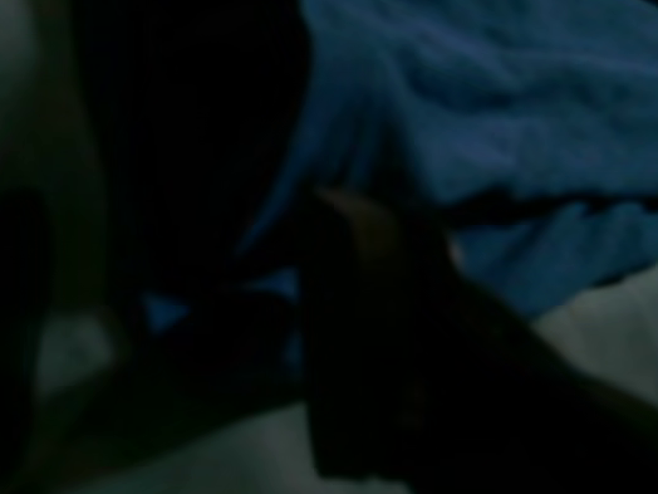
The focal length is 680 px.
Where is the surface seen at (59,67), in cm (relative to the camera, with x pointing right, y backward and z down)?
(-4.9, -11.8, -3.3)

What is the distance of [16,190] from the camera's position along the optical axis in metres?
0.108

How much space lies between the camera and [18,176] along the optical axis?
0.362ft

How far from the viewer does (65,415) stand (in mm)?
113

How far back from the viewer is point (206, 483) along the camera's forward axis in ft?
0.432

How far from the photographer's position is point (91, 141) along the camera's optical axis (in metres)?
0.121

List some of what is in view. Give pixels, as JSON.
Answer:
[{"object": "t-shirt", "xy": [563, 76]}]

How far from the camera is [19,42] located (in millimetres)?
113

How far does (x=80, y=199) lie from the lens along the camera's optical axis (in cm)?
11.9

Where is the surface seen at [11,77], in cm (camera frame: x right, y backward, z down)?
(-5.4, -11.1, -3.0)

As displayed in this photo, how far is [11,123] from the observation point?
0.110m
